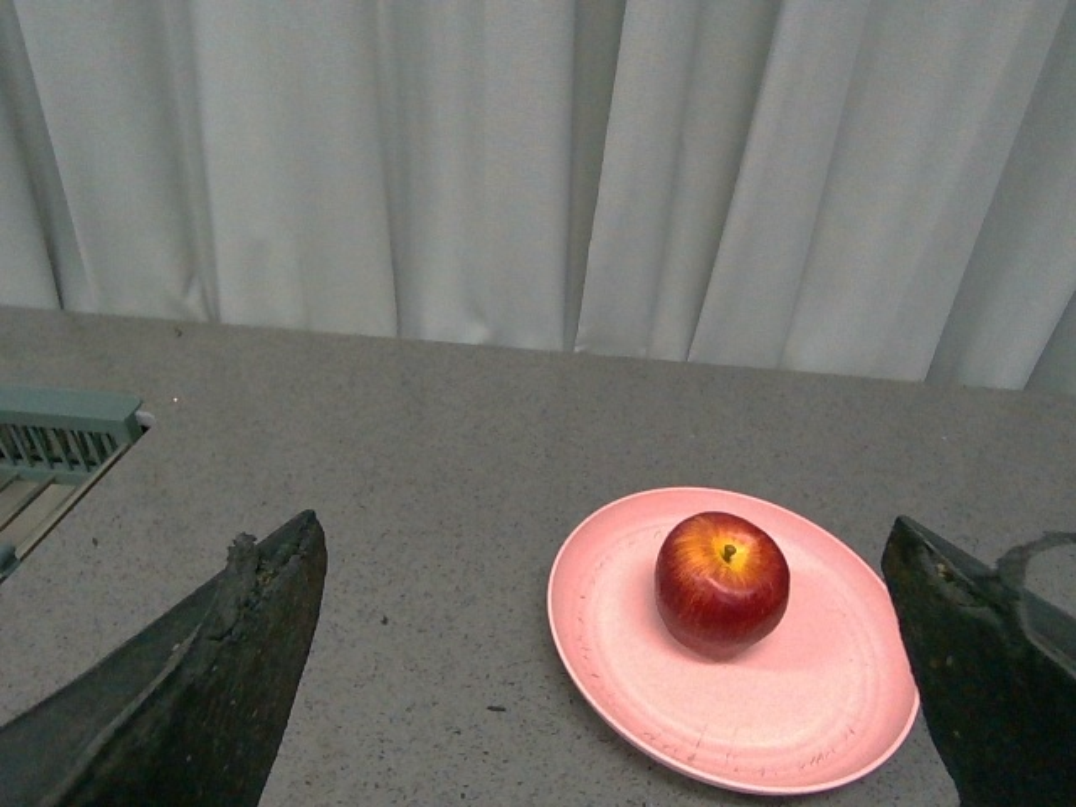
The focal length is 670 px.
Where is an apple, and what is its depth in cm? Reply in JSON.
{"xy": [718, 570], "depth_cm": 38.2}
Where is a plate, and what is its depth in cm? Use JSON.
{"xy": [812, 706], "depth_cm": 38.8}
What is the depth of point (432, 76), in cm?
61.3
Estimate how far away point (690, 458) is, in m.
0.596
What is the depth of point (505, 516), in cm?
51.8
